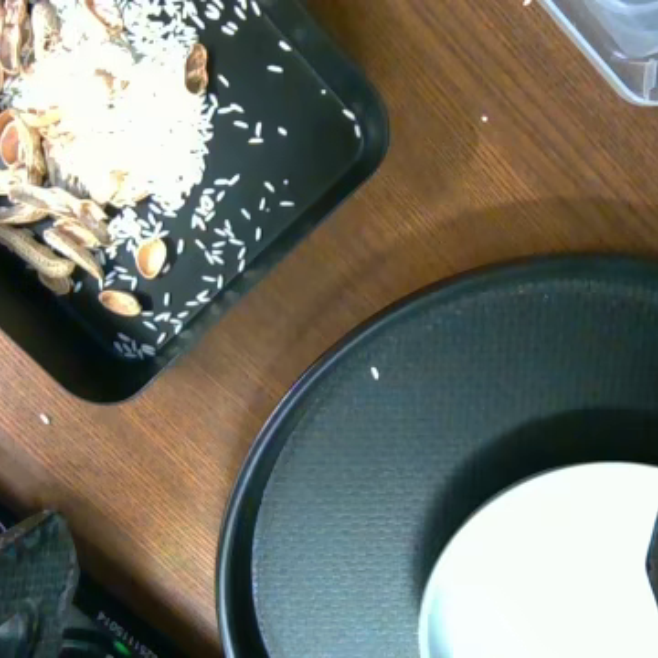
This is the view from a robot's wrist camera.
With respect to the gripper tips, the lateral displacement of the black tray @ [558, 362] is 99 mm right.
Looking down the gripper's axis, the fingertips are behind the black tray @ [558, 362] by 199 mm.
